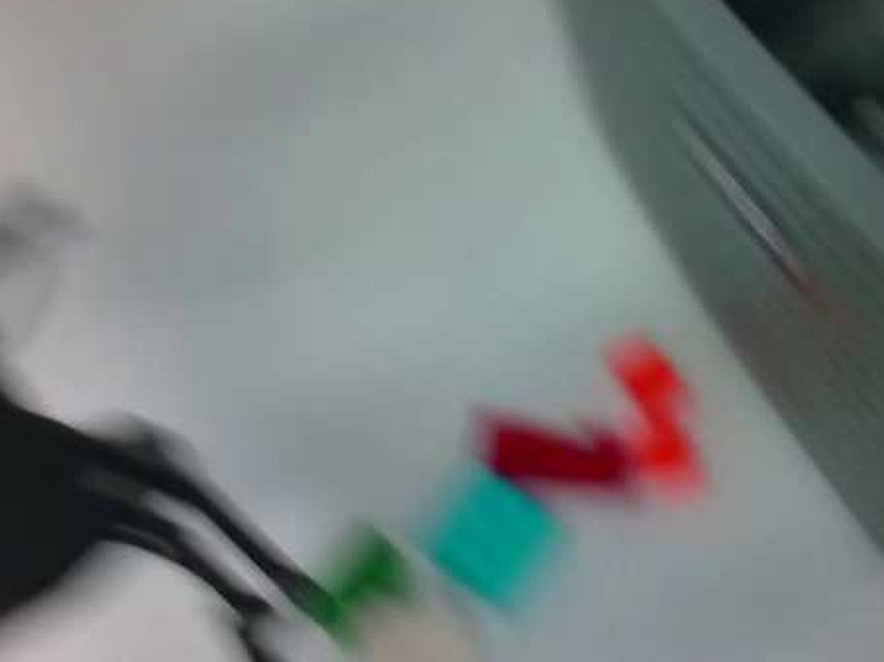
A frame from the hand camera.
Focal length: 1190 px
How wide do my fingers need to spread to hold the scattered blocks? Tell me briefly.
To grasp the scattered blocks, the gripper must open about 4.2 centimetres.
